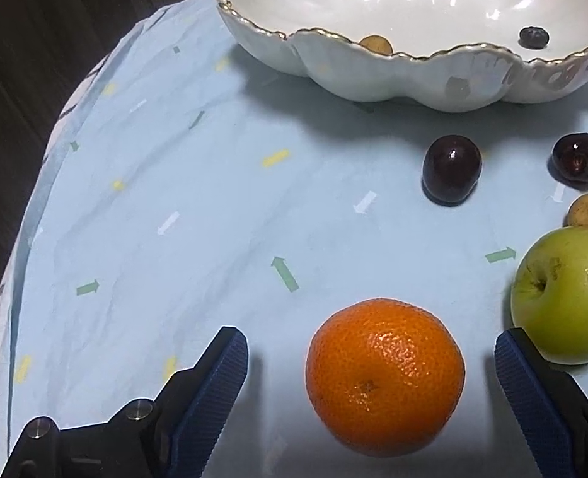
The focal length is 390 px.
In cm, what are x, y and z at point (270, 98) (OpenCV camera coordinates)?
(-1.6, -8.3, 22.1)

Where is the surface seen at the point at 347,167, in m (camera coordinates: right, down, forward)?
(0.025, -0.034, 0.183)

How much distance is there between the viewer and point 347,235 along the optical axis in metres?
0.16

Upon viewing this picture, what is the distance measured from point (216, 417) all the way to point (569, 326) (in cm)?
10.5

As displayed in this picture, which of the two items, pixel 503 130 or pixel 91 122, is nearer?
pixel 503 130

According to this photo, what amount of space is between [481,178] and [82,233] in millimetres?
210

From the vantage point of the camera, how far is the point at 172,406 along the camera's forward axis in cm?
8.0

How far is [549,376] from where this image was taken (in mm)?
74

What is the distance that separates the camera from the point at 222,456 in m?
0.12

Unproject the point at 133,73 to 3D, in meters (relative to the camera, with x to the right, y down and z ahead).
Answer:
(-0.135, -0.129, 0.275)

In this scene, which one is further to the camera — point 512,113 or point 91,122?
point 91,122

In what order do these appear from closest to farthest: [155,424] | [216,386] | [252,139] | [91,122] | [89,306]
[155,424]
[216,386]
[89,306]
[252,139]
[91,122]

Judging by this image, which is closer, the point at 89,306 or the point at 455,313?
the point at 455,313

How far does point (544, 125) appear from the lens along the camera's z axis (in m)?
0.18

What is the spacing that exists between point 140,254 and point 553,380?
0.563 ft

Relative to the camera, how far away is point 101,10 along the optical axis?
48.9 centimetres

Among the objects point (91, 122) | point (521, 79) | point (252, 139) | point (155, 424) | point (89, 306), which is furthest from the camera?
point (91, 122)

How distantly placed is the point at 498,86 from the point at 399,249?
8.2 cm

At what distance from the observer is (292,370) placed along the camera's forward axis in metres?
0.14

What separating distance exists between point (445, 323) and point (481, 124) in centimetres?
11.6

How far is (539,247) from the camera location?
0.11 metres

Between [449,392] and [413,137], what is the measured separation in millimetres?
133

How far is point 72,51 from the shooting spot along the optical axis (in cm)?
54.4
